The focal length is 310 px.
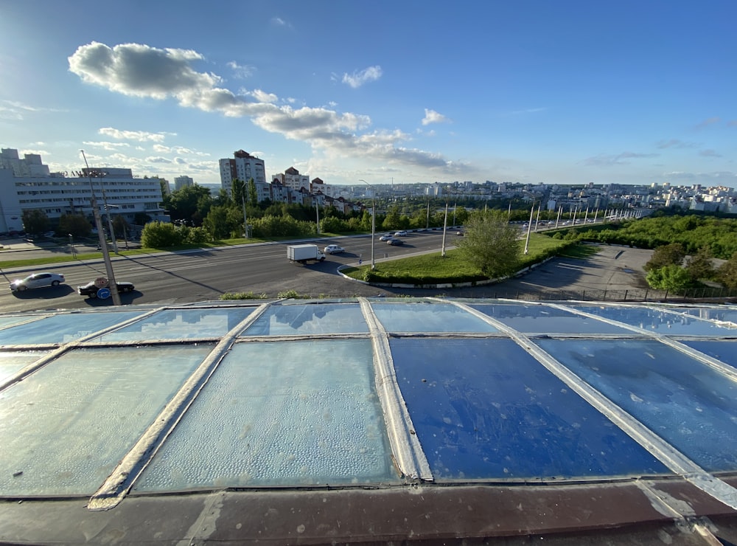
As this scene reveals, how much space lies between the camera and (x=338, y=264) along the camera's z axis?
3162 cm

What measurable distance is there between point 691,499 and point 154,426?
4.32 m

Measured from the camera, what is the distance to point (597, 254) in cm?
5056

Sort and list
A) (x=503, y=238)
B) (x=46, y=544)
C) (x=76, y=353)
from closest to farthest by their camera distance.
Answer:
1. (x=46, y=544)
2. (x=76, y=353)
3. (x=503, y=238)

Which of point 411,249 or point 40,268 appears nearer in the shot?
point 40,268

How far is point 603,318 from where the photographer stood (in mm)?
6340

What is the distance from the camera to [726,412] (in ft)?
10.8

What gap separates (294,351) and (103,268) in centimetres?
3296

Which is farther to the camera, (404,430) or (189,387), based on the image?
(189,387)

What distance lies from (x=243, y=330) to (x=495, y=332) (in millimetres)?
4096

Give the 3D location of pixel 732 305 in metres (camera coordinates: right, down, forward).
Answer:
(10.30, 0.93, 8.66)

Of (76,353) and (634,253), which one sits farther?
(634,253)

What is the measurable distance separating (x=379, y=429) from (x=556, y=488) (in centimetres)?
141

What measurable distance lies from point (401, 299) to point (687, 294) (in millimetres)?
31065

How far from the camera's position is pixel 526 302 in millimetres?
8133

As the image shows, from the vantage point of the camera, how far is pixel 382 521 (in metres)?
1.91

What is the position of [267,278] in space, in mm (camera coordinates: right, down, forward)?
(-8536, 466, 25750)

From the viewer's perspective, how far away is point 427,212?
215 feet

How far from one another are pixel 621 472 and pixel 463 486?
135 centimetres

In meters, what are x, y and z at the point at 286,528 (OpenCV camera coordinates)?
(-0.50, 1.56, 1.87)

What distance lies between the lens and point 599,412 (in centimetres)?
317

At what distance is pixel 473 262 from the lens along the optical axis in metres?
28.2

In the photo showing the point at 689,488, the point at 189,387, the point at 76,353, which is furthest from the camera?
the point at 76,353
